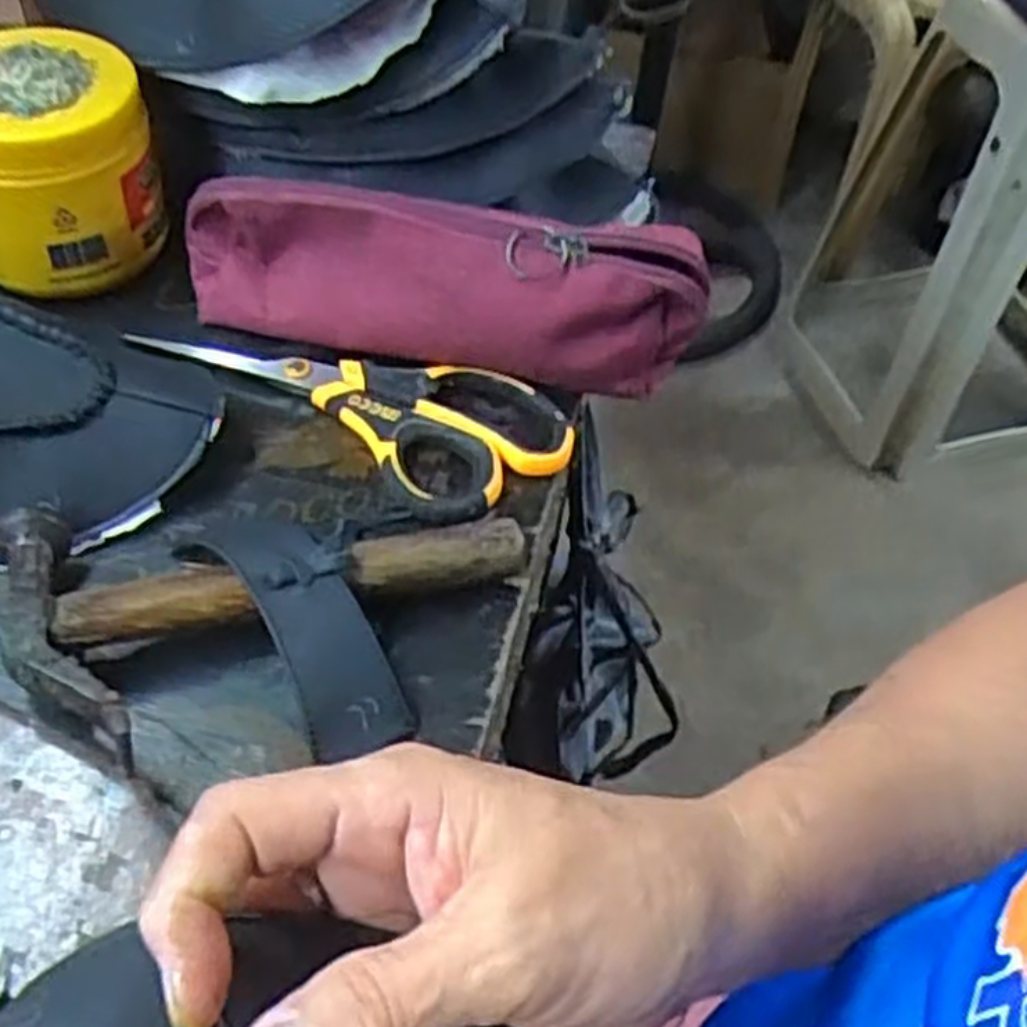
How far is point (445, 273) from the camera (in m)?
0.456
